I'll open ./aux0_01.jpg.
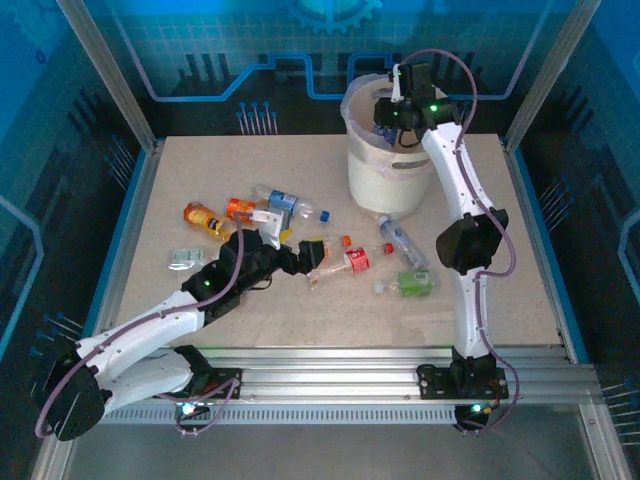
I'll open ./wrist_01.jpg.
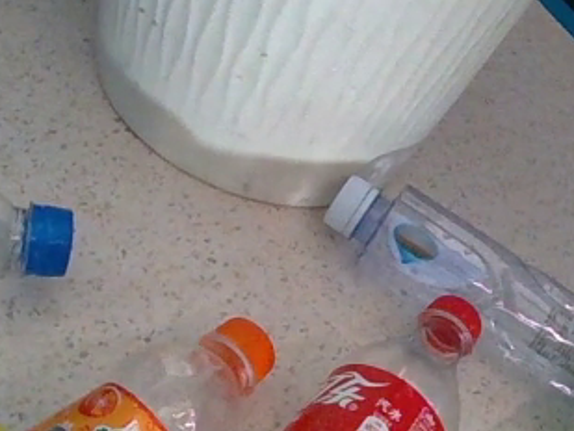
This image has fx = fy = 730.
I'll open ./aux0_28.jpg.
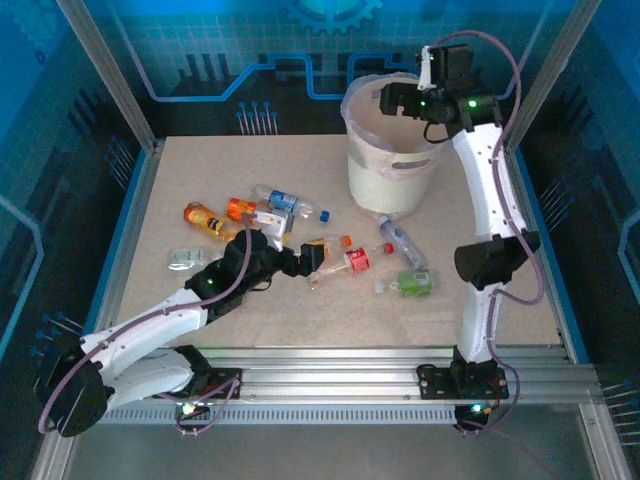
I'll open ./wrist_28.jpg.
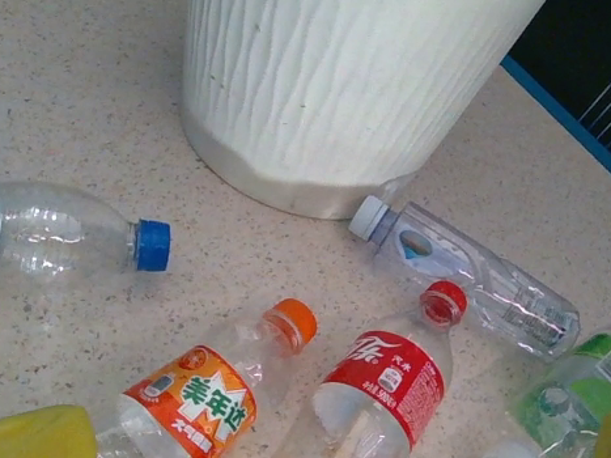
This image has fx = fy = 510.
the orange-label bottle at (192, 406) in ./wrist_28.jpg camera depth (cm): 23.0
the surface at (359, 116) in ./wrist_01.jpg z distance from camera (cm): 37.0
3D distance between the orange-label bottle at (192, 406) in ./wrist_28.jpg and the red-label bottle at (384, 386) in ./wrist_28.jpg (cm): 9.6
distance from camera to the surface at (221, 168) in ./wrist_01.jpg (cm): 40.4
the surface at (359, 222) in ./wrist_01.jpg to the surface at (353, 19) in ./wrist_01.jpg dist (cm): 11.8
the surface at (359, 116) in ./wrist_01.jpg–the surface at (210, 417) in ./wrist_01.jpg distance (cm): 16.9
